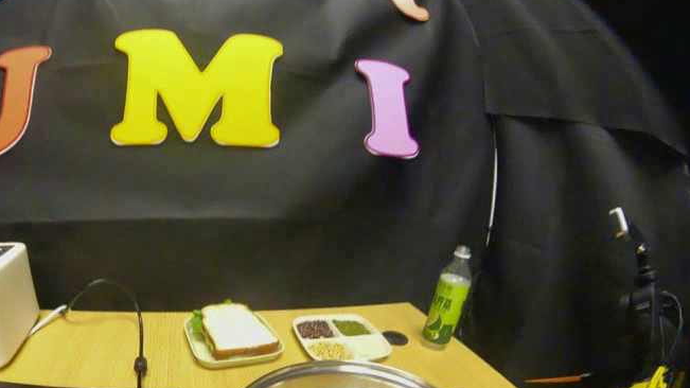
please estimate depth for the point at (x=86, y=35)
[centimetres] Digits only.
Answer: 49.2
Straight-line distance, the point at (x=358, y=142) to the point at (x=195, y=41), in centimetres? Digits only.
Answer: 43.4
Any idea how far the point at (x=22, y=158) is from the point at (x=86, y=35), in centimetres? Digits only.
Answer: 33.0
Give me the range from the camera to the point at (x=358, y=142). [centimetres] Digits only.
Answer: 79.1
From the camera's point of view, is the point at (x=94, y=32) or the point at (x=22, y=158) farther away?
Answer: point at (x=94, y=32)
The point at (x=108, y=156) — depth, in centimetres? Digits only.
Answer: 53.0
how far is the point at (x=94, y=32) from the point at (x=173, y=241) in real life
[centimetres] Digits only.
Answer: 55.3
